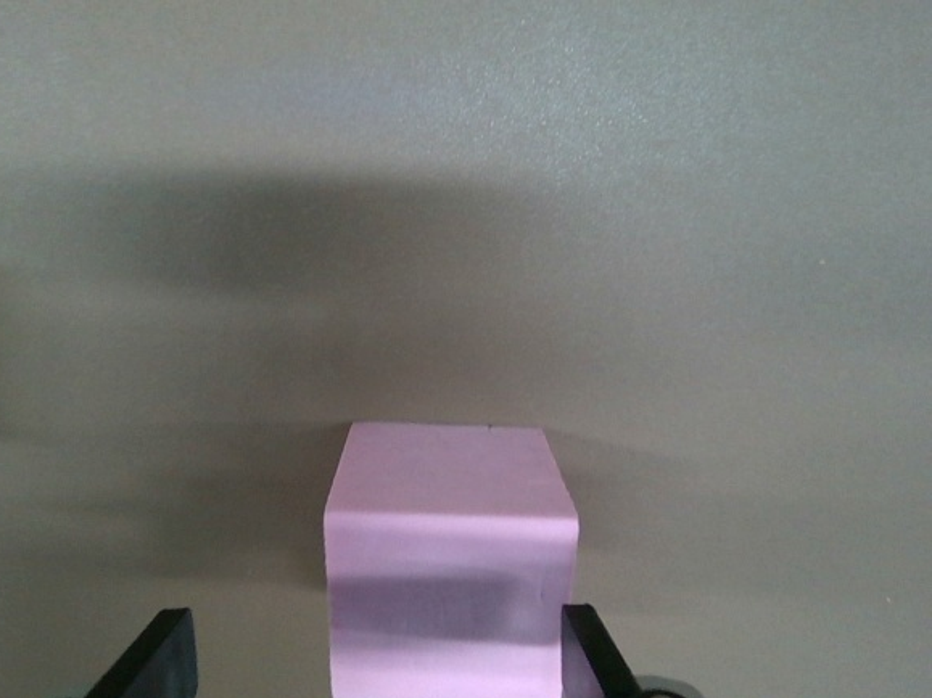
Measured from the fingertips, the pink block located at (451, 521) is 1.3 inches away.
